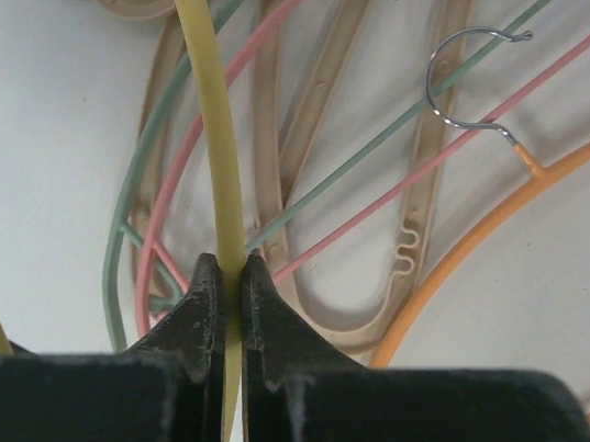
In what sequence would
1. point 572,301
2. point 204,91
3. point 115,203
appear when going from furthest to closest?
1. point 115,203
2. point 572,301
3. point 204,91

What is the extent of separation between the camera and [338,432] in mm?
32

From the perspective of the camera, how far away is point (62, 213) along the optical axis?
11.59 inches

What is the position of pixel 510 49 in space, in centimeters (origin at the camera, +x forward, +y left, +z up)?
(25.5, -11.0, 8.9)

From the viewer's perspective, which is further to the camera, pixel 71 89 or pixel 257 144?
pixel 71 89

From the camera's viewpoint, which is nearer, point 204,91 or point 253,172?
point 204,91

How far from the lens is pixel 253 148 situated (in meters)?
0.27

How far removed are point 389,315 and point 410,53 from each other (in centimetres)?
14.3

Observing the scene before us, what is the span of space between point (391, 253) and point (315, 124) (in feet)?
0.27

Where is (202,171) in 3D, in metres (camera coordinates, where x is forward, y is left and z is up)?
(0.280, 0.056, 0.030)

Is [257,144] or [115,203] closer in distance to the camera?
[257,144]

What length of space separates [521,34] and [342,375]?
26.4cm

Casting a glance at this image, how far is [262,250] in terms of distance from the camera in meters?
0.27

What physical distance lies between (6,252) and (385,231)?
0.813 feet

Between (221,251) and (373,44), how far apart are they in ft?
0.60

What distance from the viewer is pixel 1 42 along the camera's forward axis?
29.5 cm

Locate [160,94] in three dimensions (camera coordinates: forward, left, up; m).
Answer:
(0.275, 0.081, 0.076)

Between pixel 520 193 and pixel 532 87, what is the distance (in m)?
0.05

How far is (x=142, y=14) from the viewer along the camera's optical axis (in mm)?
272

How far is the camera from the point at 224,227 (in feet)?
0.41

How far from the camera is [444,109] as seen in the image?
0.26 m

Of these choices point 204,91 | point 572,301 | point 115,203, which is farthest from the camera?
point 115,203

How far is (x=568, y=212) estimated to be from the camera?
0.26m
